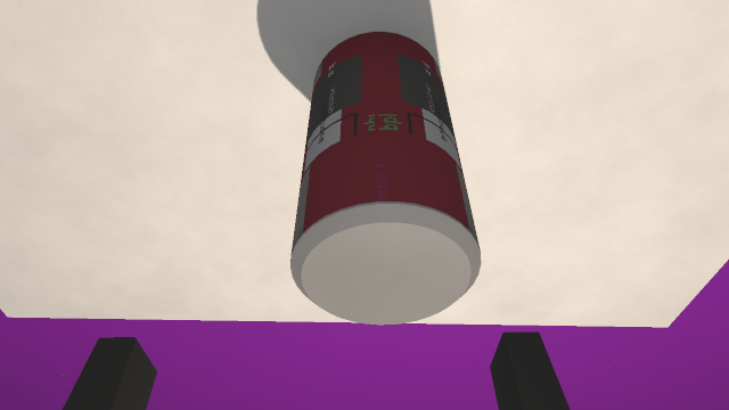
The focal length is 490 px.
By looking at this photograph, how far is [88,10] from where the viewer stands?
225 millimetres

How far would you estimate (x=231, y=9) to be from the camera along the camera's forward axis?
224 mm

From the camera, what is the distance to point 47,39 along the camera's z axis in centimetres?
23.4

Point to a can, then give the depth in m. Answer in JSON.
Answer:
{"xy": [382, 188], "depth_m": 0.152}

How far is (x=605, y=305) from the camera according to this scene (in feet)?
1.304

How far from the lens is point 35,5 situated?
22.3 centimetres

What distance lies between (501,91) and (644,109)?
0.080 metres

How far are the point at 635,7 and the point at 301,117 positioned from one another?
0.557 feet

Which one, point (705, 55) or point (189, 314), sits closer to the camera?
point (705, 55)

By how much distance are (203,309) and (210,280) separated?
0.041m

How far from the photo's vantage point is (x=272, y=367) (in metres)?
0.471

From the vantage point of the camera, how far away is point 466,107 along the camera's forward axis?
0.262 metres

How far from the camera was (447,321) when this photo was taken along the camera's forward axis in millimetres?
414

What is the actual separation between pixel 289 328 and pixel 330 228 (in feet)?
0.962

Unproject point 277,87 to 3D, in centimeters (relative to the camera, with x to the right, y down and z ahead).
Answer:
(-4.5, -6.1, 25.3)

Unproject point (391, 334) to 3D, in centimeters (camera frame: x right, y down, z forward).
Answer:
(2.3, 11.3, 42.9)

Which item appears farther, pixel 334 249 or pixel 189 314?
pixel 189 314
